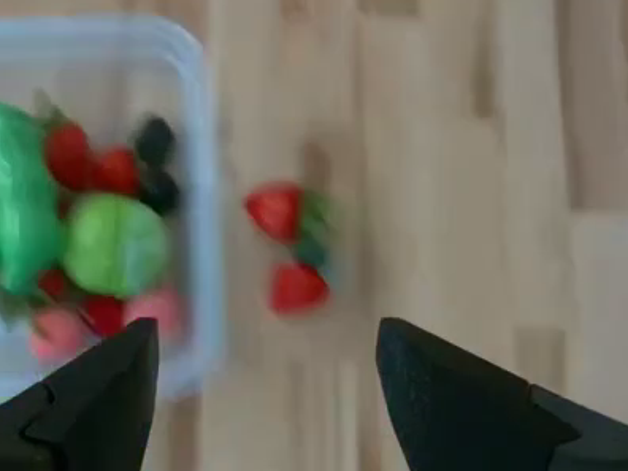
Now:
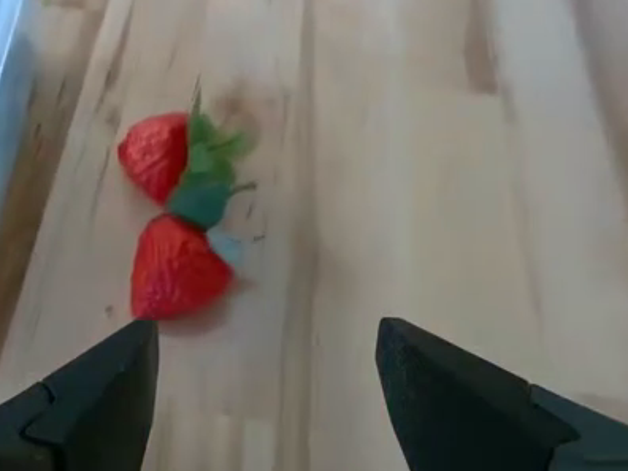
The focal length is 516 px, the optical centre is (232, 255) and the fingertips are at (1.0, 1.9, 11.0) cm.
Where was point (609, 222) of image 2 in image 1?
[557, 213]
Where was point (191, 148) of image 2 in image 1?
[303, 216]
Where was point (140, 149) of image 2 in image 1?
[268, 215]
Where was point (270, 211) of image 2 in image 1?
[340, 225]
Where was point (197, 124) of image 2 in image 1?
[305, 197]
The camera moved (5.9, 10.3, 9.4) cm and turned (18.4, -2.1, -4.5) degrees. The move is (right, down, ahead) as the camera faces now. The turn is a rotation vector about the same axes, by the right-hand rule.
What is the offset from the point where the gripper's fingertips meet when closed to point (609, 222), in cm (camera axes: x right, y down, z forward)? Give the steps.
In image 1: (557, 213)
Lens distortion: small
Without the rotation = (557, 213) rotated by (-18.4, 2.1, 4.5) degrees = (592, 411)
Parallax in y = 411 - 222 = 189 px
Pixels from centre = 411 - 255 = 156 px
Depth = (focal length · move down - pixels from centre · move ahead) / parallax = (516 · 10.3 - 156 · 9.4) / 189 = (5314.8 - 1466.4) / 189 = 3848.4 / 189 = 20.4 cm
Right of the camera ≈ 15.2 cm
Down from the camera ≈ -1.3 cm
From the fingertips = (right, down, depth) - fingertips = (15.2, -1.3, 20.4) - (1.0, 1.9, 11.0) = (14.2, -3.2, 9.4) cm
Is that point where the fingertips would close? no
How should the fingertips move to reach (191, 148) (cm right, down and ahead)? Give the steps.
In image 1: (303, 216)
Lens distortion: small
Without the rotation = (303, 216) rotated by (-18.4, 2.1, 4.5) degrees = (321, 391)
Parallax in y = 391 - 148 = 243 px
Pixels from centre = 391 - 255 = 136 px
Depth = (focal length · move down - pixels from centre · move ahead) / parallax = (516 · 10.3 - 136 · 9.4) / 243 = (5314.8 - 1278.4) / 243 = 4036.4 / 243 = 16.6 cm
Right of the camera = (x - centre x) · depth / focal length = (191 - 232) · 16.6 / 516 = -1.3 cm
Down from the camera = (y - centre y) · depth / focal length = (148 - 255) · 16.6 / 516 = -3.4 cm
From the fingertips = (right, down, depth) - fingertips = (-1.3, -3.4, 16.6) - (1.0, 1.9, 11.0) = (-2.3, -5.3, 5.6) cm
Is that point where the fingertips would close? no
